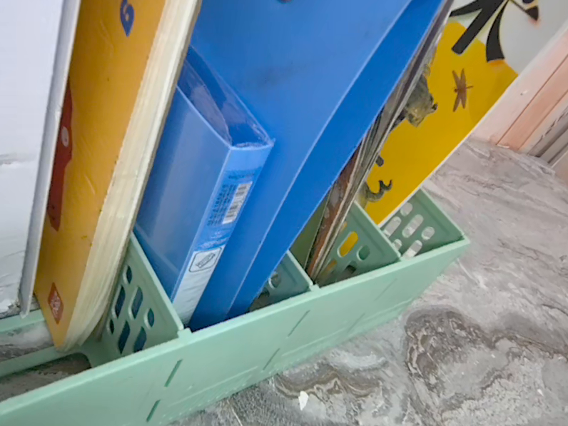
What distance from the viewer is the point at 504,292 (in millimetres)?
506

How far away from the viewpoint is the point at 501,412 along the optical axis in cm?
38.5

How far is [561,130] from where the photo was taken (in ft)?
2.81

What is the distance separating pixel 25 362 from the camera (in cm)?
23.6

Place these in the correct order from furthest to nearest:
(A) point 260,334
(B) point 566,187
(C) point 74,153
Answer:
(B) point 566,187
(A) point 260,334
(C) point 74,153

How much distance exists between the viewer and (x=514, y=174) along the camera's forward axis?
2.421 ft

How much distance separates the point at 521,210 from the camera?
0.66 meters

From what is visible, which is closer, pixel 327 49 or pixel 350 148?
pixel 327 49

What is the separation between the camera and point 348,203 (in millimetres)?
289

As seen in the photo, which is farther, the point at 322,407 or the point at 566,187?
the point at 566,187

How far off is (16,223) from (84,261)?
0.114ft

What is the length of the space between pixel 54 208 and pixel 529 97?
0.78m

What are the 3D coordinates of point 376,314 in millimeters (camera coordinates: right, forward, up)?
(64, 351, -69)

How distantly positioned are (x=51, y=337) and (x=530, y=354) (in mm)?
408

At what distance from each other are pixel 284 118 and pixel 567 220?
2.195ft

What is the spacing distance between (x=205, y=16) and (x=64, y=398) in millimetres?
144

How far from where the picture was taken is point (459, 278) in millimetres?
485

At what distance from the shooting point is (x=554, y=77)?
0.79m

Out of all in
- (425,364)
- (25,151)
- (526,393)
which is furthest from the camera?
(526,393)

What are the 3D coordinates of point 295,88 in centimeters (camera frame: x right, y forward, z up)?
(0.3, 16.9, 4.0)

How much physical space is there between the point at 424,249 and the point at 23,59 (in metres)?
0.30

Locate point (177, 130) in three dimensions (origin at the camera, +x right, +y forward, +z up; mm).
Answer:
(-41, 176, 28)

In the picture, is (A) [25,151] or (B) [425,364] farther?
(B) [425,364]
